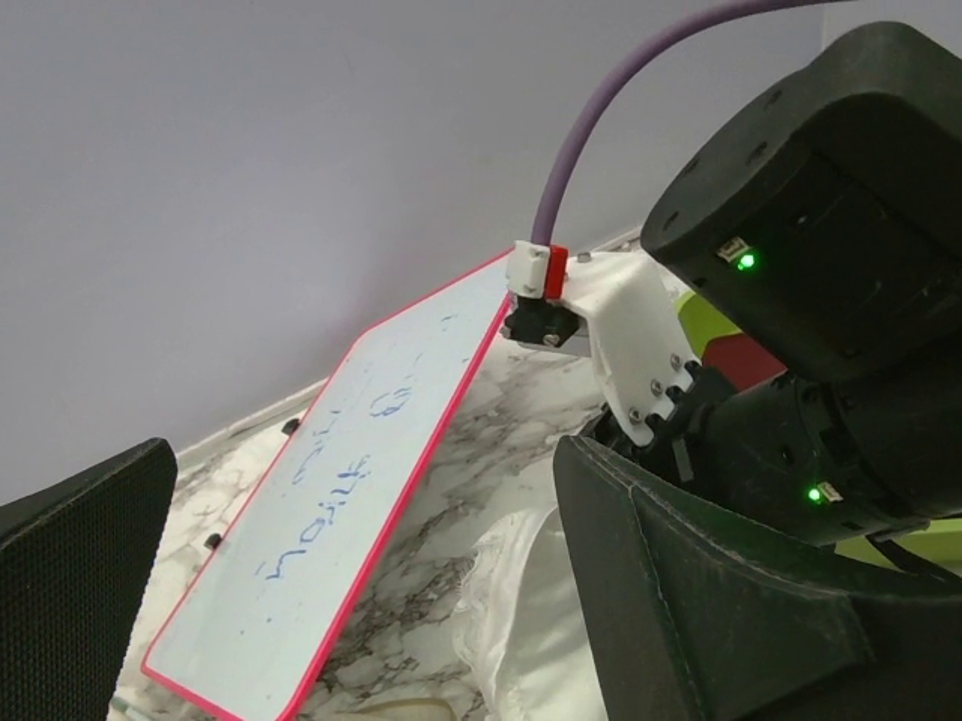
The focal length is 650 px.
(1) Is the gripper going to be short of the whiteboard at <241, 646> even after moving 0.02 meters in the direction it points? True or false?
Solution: true
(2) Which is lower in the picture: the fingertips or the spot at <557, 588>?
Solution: the spot at <557, 588>
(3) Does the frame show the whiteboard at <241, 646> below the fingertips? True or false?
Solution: true
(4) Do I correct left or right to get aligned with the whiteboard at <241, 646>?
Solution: left
